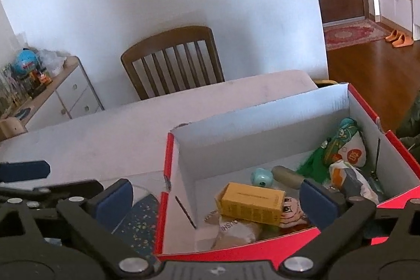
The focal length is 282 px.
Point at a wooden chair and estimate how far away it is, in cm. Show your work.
Pixel: (174, 60)
Edges: (126, 72), (217, 51)
Apparent size = sqrt((217 - 126)^2 + (72 - 51)^2) = 93 px
Real size ≈ 44.0 cm
Depth = focal length * real size / apparent size = 282 * 44.0 / 93 = 133.4 cm
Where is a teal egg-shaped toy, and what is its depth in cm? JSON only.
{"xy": [262, 177], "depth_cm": 35.7}
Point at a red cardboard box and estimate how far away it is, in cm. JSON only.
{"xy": [403, 162], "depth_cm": 24.9}
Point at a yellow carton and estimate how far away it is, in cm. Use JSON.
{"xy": [252, 202], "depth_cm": 30.1}
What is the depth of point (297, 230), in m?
0.317
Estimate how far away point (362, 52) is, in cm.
217.8
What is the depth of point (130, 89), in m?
1.502
